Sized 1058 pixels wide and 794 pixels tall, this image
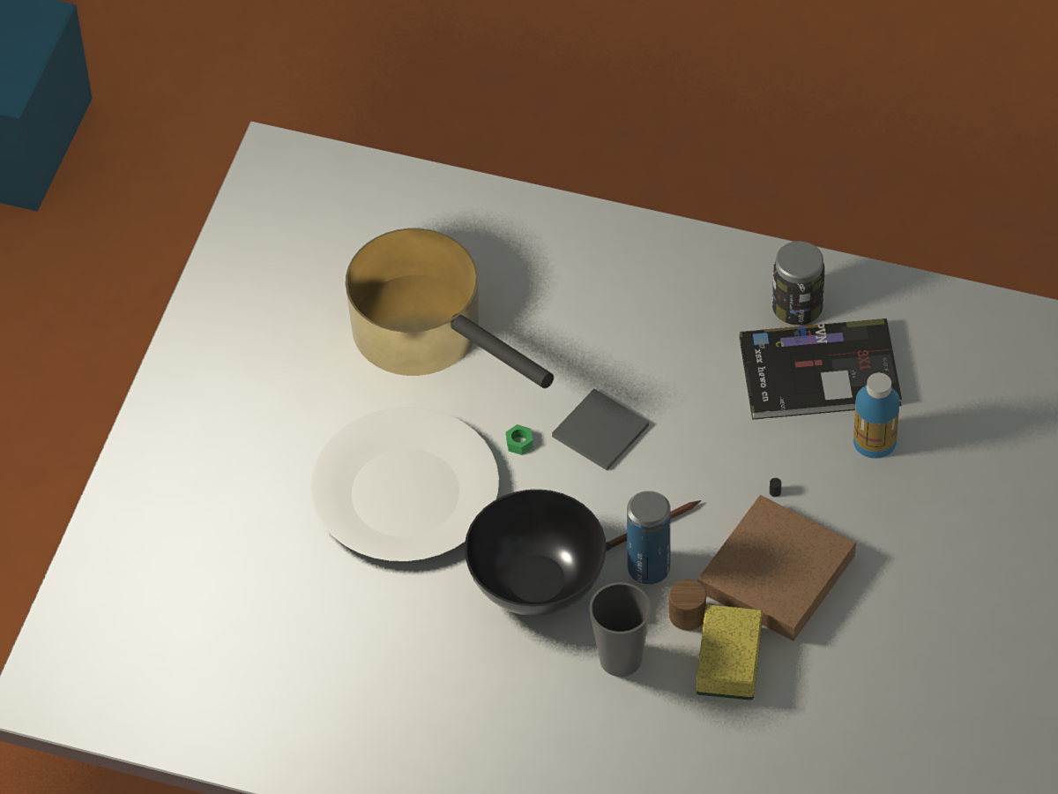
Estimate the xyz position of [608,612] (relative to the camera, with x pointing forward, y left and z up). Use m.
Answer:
(4.855, -0.097, -0.261)

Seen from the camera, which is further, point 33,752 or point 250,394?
point 33,752

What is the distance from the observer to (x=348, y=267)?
16.872ft

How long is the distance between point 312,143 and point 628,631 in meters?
0.96

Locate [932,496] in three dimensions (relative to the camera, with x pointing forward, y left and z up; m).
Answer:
(5.024, -0.505, -0.124)

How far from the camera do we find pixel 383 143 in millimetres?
6485

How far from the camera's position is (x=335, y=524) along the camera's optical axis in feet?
16.40

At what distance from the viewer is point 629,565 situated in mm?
4945

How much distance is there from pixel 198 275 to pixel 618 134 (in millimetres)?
1377

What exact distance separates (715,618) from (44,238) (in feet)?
6.18

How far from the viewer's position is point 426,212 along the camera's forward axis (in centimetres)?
531.6

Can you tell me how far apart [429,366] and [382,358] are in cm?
6.2

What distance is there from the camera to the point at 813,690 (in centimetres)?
485.8

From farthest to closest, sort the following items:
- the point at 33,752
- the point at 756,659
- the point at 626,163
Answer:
the point at 626,163 → the point at 33,752 → the point at 756,659

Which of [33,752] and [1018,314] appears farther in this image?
[33,752]

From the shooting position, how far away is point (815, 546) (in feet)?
16.23

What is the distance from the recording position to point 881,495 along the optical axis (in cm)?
502.6
